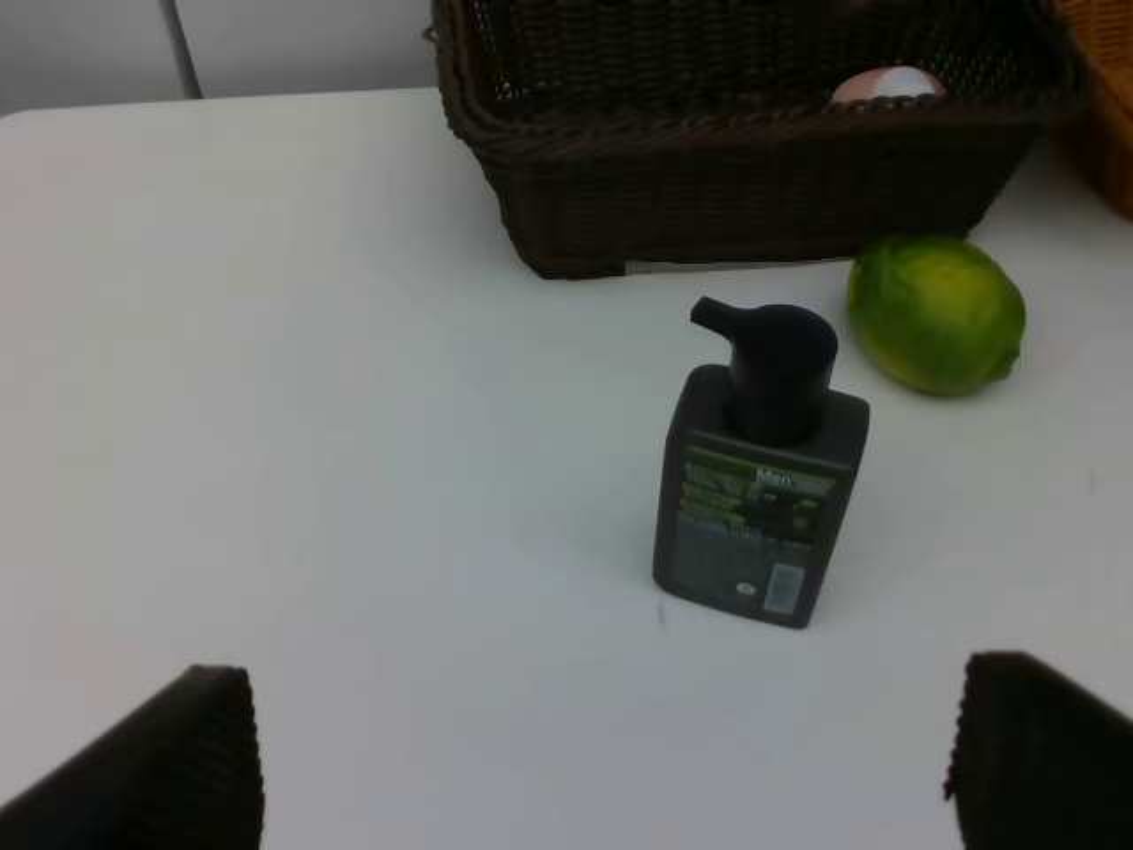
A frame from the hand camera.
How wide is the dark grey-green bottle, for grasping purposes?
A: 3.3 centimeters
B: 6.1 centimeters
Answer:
B
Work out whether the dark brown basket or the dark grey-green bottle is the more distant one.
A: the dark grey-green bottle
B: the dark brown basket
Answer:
B
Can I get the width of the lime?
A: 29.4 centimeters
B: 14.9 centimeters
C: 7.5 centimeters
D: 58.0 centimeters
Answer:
C
